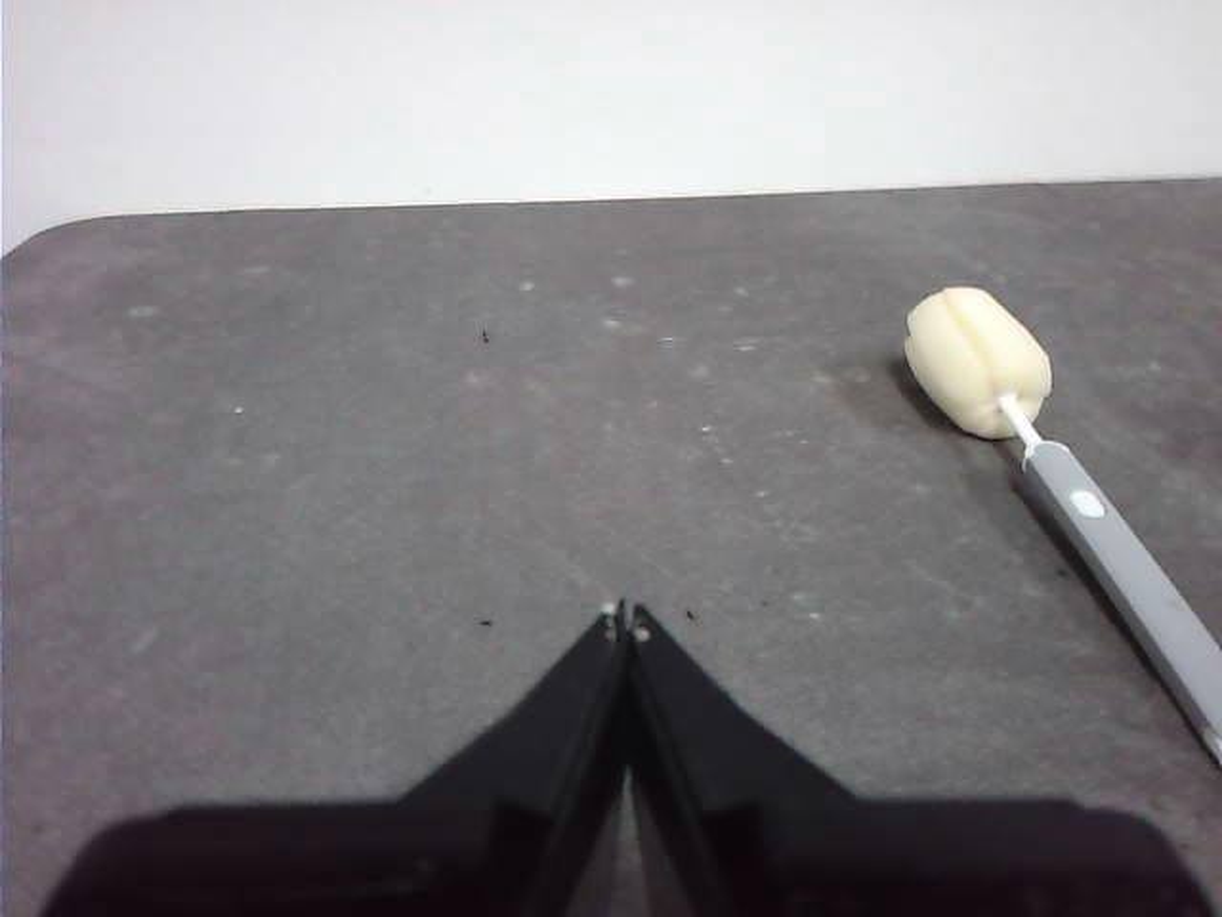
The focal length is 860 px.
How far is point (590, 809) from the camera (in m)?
0.10
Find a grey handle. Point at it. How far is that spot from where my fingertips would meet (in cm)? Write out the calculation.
Where the fingertips would meet: pixel (624, 635), depth ≈ 13.3 cm
Grey handle: pixel (1165, 625), depth ≈ 28.7 cm
Ahead = object depth - fingertip depth = 28.7 - 13.3 = 15.4 cm
Right of the fingertips ≈ 17.8 cm
Down from the fingertips ≈ 2.8 cm
Straight-line distance = √(ahead² + right² + down²) = √(15.4² + 17.8² + 2.8²) = 23.7 cm
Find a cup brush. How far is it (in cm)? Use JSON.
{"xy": [982, 367], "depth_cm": 39.9}
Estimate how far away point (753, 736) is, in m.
0.09
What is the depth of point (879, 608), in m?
0.32
